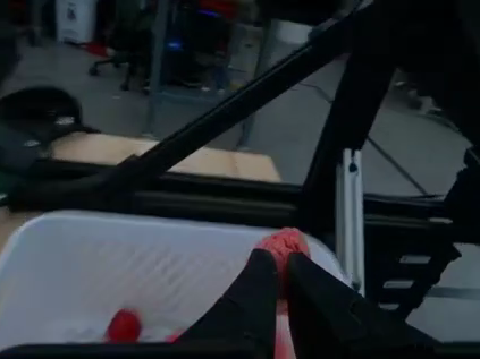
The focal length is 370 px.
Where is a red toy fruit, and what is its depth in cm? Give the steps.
Position in the image: (124, 327)
Edge pixels: (108, 326), (141, 326)
Size in pixels = 141 − 108 = 33 px
Physical size ≈ 2.2 cm
Depth = focal length × physical size ÷ size in pixels = 370 × 2.2 ÷ 33 = 24.7 cm
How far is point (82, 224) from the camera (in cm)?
24.0
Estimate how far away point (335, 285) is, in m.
0.08
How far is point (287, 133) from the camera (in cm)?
286.0
